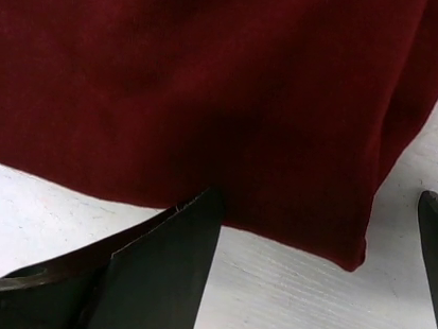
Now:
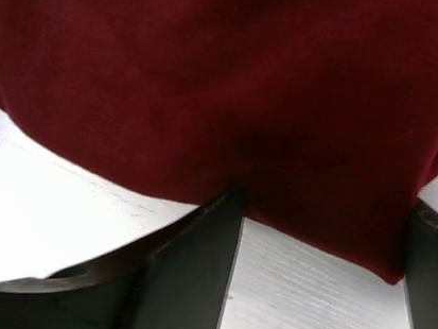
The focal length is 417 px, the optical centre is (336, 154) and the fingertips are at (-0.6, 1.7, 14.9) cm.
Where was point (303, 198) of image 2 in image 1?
[253, 193]
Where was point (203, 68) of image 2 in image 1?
[145, 71]
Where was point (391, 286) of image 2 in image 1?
[350, 273]
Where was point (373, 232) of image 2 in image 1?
[323, 223]
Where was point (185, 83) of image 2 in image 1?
[130, 86]
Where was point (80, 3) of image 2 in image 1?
[16, 15]
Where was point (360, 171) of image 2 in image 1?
[304, 163]
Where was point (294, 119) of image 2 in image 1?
[236, 116]
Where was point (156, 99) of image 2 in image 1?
[104, 104]
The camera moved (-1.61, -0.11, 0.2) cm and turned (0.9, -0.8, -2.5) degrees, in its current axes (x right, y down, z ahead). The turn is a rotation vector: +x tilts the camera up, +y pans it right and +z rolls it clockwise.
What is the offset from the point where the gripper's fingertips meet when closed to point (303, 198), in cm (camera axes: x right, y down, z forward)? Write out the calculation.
Same point in image 1: (253, 193)
Lens distortion: small
With the camera's turn undone = (253, 193) rotated by (-0.9, 0.8, 2.5) degrees = (257, 196)
Disparity in x = 257 - 303 = -46 px
Pixels from centre = 257 - 336 = -79 px
Depth = (focal length · move right - pixels from centre · move ahead) / disparity = (417 · (-1.61) - (-79) · 0.2) / (-46) = (-671.37 - (-15.8)) / (-46) = -655.57 / (-46) = 14.3 cm
Right of the camera = (x - centre x) · depth / focal length = (303 - 336) · 14.3 / 417 = -1.1 cm
Down from the camera = (y - centre y) · depth / focal length = (198 - 154) · 14.3 / 417 = 1.5 cm
From the fingertips = (right, down, depth) - fingertips = (-1.1, 1.5, 14.3) - (-0.6, 1.7, 14.9) = (-0.5, -0.2, -0.6) cm
Is that point where the fingertips would close? yes
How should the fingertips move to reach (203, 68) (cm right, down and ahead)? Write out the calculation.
Same point in image 1: (145, 71)
Lens distortion: small
With the camera's turn undone = (145, 71) rotated by (-0.9, 0.8, 2.5) degrees = (156, 70)
Disparity in x = 156 - 203 = -47 px
Pixels from centre = 156 - 336 = -180 px
Depth = (focal length · move right - pixels from centre · move ahead) / disparity = (417 · (-1.61) - (-180) · 0.2) / (-47) = (-671.37 - (-36)) / (-47) = -635.37 / (-47) = 13.5 cm
Right of the camera = (x - centre x) · depth / focal length = (203 - 336) · 13.5 / 417 = -4.3 cm
Down from the camera = (y - centre y) · depth / focal length = (68 - 154) · 13.5 / 417 = -2.8 cm
From the fingertips = (right, down, depth) - fingertips = (-4.3, -2.8, 13.5) - (-0.6, 1.7, 14.9) = (-3.7, -4.5, -1.4) cm
Is that point where the fingertips would close? no
